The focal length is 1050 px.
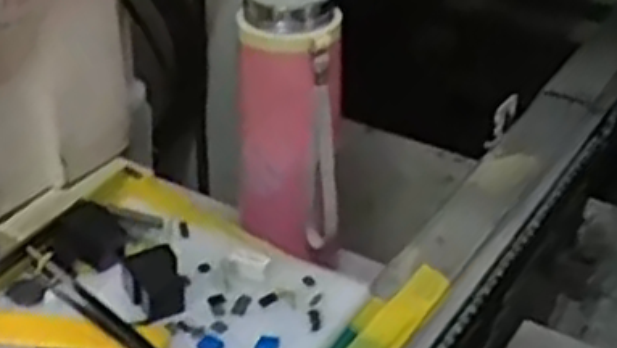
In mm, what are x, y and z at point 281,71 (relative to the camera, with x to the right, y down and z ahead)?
(-17, -61, 632)

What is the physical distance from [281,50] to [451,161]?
0.22 meters

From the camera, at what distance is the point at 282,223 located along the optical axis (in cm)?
69.0

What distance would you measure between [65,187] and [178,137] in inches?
7.51

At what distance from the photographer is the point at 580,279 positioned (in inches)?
28.33

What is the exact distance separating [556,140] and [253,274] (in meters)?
0.25

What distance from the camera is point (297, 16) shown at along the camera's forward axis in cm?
62.7

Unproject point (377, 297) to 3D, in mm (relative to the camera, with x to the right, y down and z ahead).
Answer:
(36, 64, 541)

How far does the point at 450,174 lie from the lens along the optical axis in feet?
2.61

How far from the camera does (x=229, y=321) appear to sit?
0.51 m

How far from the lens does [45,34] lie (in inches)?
25.09

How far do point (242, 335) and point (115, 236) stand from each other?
0.305 ft

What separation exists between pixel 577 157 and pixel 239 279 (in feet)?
0.89

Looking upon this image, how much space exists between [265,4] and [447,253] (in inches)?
7.10

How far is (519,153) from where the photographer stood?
0.67m

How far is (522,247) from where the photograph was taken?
61.8cm

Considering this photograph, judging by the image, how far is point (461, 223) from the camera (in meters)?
0.61

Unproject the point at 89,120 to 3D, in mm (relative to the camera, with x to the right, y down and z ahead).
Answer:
(-146, -36, 693)
